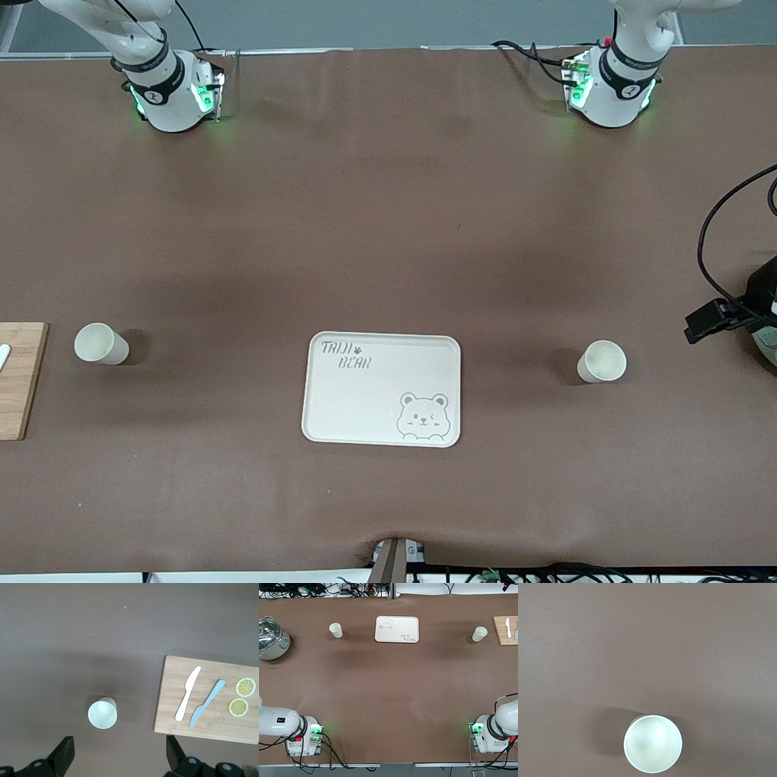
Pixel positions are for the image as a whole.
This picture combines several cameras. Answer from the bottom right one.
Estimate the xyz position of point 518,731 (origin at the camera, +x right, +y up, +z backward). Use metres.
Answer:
(-0.198, -0.079, -0.469)

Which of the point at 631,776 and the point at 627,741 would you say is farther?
the point at 631,776

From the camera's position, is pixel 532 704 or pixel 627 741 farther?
pixel 532 704

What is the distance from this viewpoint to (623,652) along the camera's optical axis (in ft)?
1.595

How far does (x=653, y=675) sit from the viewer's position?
49.2cm

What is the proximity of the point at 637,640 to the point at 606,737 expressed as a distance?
158 mm

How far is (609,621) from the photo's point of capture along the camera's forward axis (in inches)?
19.00

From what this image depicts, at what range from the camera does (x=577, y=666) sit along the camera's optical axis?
0.478 metres

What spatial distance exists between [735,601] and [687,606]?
0.255ft

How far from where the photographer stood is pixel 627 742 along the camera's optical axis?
440 mm

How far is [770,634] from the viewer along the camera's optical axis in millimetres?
514

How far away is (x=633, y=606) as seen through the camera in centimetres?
48.7

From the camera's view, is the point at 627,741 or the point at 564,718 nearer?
the point at 627,741

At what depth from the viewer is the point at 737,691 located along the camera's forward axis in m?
0.509

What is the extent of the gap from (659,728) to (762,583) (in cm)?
28.5

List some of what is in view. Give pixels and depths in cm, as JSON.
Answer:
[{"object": "pot", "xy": [653, 745], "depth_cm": 48.5}]

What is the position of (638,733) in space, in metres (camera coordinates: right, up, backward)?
(-0.014, -0.084, -0.481)

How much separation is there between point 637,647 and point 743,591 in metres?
0.193
